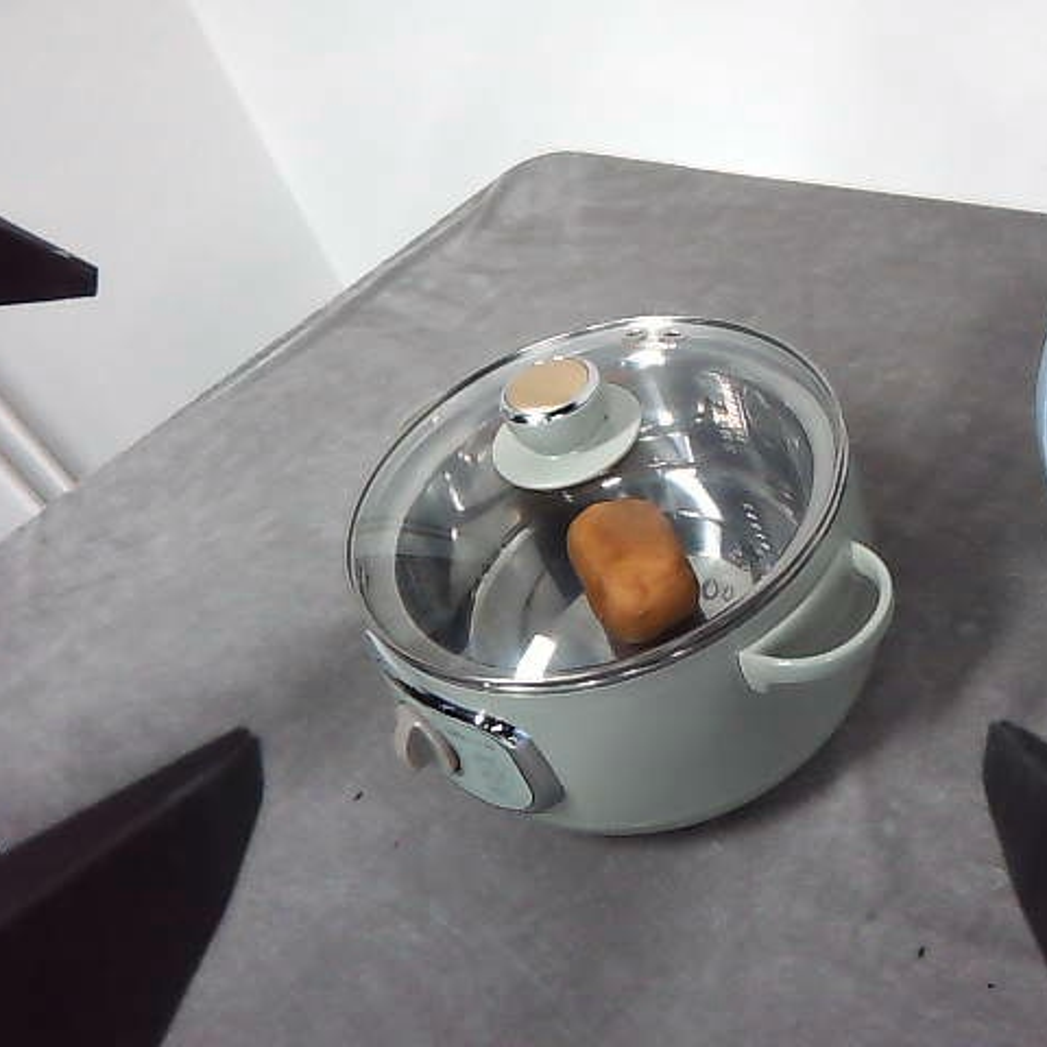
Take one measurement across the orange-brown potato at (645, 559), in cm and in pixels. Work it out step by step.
True size ≈ 5.1 cm
Endpoints: (586, 590), (679, 543)
Size in the image = √((679 - 586)² + (590 - 543)²) = 104 px
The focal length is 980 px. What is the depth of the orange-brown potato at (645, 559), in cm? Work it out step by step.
Distance = focal length · true size / size in the image = 980 · 5.1 / 104 = 48.1 cm
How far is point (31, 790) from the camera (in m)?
0.609
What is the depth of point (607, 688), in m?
0.375
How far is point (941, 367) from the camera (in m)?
0.652
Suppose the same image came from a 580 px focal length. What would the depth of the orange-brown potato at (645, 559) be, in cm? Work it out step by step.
Distance = focal length · true size / size in the image = 580 · 5.1 / 104 = 28.4 cm
